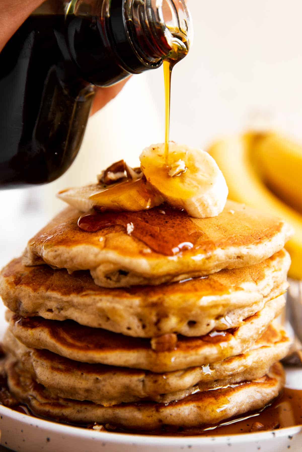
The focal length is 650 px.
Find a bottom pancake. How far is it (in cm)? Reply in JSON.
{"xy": [148, 411], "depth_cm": 23.8}
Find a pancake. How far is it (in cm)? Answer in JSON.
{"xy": [143, 380], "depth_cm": 23.5}
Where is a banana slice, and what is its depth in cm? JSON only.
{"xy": [185, 179], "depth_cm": 25.2}
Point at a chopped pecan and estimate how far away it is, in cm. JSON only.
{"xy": [118, 173], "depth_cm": 27.3}
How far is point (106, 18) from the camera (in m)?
0.25
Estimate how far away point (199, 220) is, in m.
0.25
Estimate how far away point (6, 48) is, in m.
0.25
